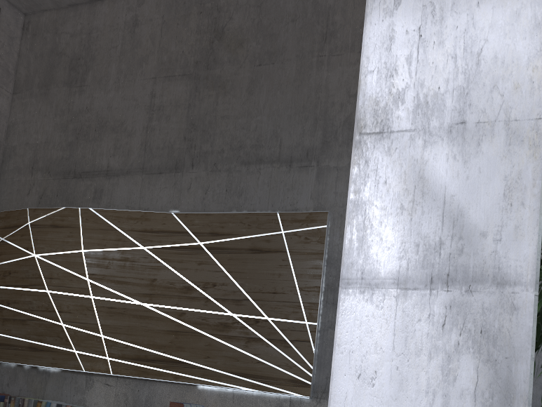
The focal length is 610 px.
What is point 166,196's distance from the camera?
5.77 metres

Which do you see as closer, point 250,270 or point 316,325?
point 316,325

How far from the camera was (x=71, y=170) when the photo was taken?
628 centimetres

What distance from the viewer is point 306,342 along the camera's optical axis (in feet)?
15.9

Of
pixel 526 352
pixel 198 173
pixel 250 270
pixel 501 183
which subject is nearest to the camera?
pixel 526 352

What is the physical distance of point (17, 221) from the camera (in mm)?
5986

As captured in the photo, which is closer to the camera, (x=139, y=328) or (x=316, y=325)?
(x=316, y=325)

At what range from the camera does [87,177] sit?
6175mm

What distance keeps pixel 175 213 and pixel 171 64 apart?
152cm

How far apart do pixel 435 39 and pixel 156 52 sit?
515 centimetres

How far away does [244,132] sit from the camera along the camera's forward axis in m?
5.67

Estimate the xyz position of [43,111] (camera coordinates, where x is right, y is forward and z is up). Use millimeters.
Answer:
(-2396, 6650, 956)

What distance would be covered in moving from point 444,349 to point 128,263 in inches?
180

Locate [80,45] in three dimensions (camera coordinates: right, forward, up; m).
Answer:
(-1.99, 6.72, 1.61)

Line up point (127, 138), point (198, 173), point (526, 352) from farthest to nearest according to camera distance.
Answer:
1. point (127, 138)
2. point (198, 173)
3. point (526, 352)

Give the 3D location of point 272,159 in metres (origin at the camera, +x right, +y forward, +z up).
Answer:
(0.01, 5.49, 0.37)

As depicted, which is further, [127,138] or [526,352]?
[127,138]

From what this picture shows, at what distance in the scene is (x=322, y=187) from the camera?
5.24 meters

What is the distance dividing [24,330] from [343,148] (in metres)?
3.40

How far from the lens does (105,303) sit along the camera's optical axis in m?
5.44

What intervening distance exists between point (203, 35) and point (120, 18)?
1.04 metres

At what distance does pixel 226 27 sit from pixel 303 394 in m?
3.46

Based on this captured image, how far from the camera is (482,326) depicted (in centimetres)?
126
